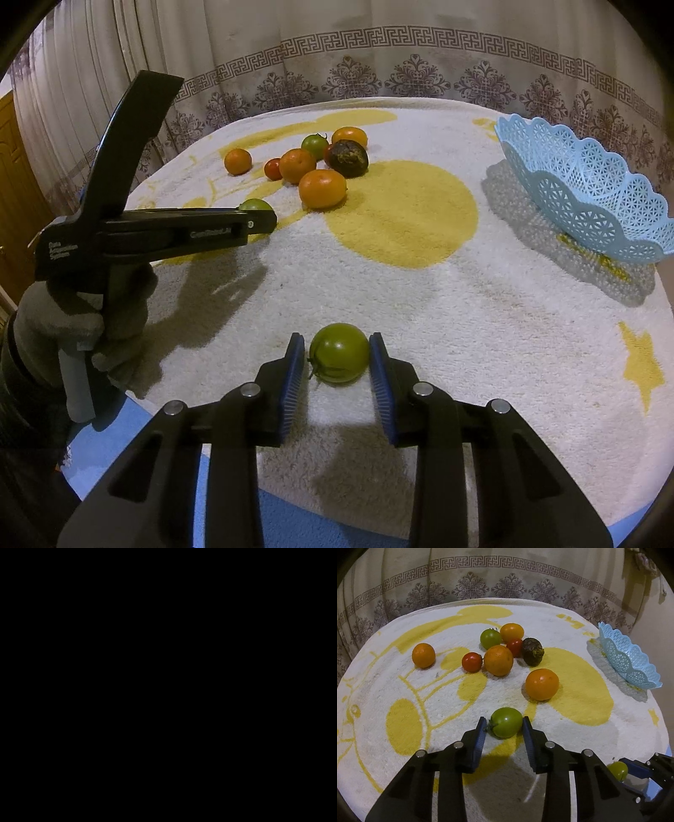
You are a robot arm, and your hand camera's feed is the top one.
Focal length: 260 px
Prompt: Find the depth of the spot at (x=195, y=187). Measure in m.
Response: 0.316

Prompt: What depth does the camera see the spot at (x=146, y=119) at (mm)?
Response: 83

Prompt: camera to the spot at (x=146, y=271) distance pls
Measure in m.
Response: 0.126

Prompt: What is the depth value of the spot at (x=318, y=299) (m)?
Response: 0.160

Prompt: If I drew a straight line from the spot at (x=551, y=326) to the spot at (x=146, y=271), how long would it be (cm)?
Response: 23.8

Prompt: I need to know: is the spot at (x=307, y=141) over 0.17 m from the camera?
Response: yes

